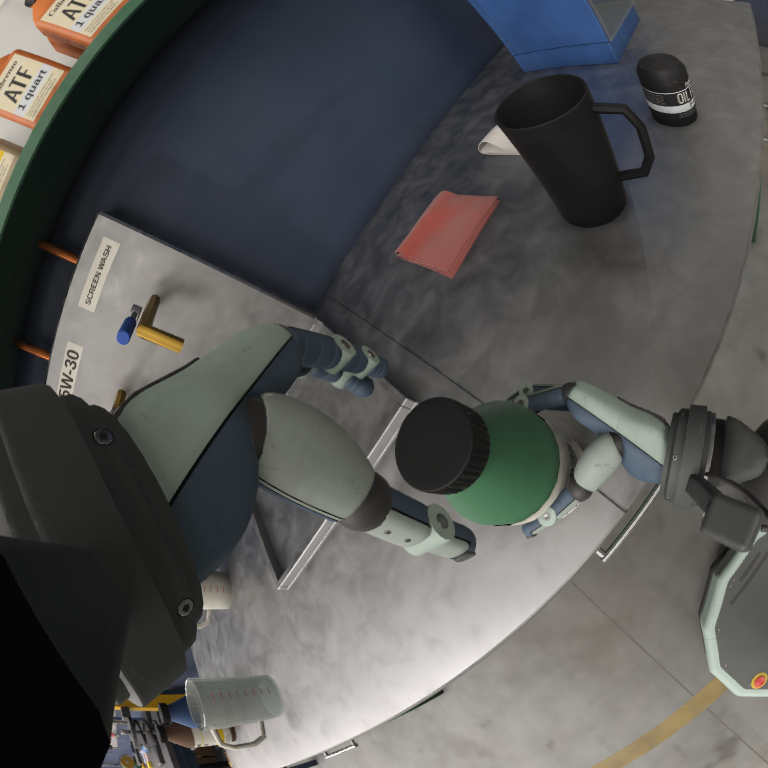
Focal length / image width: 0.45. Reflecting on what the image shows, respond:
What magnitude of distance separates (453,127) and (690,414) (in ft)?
2.510

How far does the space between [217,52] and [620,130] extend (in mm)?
707

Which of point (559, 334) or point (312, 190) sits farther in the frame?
point (312, 190)

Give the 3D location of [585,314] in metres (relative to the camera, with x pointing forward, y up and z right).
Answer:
(0.321, 0.074, 0.215)

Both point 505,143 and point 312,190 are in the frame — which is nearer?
point 505,143

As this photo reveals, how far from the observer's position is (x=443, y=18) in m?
0.510

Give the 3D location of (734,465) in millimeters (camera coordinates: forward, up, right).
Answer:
(112, -43, 185)

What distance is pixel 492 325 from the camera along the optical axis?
1.333 ft

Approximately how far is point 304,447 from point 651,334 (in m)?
0.338

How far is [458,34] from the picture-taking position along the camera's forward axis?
549 mm

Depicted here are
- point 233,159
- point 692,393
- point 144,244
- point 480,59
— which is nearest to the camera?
point 692,393

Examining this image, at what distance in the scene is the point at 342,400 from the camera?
0.563 meters

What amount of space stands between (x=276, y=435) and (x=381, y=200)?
76.8 cm

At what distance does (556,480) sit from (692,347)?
20.2cm

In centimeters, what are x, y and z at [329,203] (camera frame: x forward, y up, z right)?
(66.0, 38.3, -11.6)

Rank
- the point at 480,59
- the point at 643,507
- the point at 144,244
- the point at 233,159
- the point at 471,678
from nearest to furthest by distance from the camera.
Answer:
1. the point at 643,507
2. the point at 144,244
3. the point at 233,159
4. the point at 480,59
5. the point at 471,678

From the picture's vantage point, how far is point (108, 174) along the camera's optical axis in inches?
15.91

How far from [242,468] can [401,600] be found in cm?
39.0

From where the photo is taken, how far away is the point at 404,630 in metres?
0.345

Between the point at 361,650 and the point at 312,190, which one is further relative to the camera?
the point at 312,190

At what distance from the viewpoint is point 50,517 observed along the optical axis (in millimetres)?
25

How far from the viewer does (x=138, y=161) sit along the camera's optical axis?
1.395ft

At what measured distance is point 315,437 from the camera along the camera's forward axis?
8.0 centimetres
